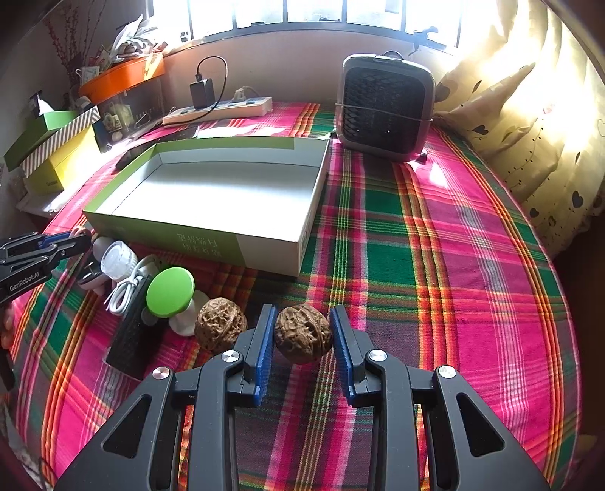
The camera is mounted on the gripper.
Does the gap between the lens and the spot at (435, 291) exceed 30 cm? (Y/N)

N.

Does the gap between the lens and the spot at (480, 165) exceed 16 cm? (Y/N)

Y.

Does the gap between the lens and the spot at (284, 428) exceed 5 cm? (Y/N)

Y.

